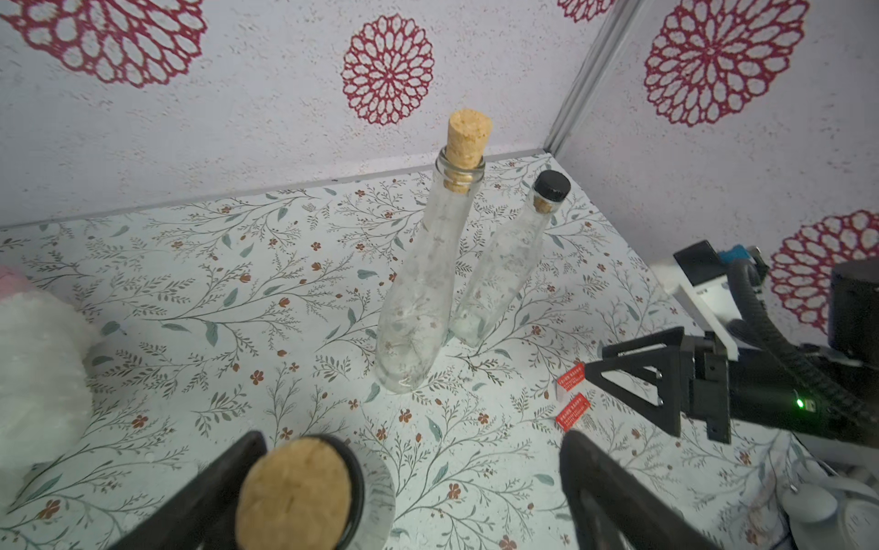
how much do i slide the jaws over and up or down so they're lined up on the cork seen at x=471, y=124
I need it in cm. Count left and down as positive.
(-3, -8)

Give the horizontal offset in the image from the fingertips to the red label scrap seen at x=569, y=415. I need it in cm. Positive means left.
-21

Does the hand's line of travel pass the corked bottle seen at x=413, y=321 at a distance of 3 centimeters or less? (Y/N)
N

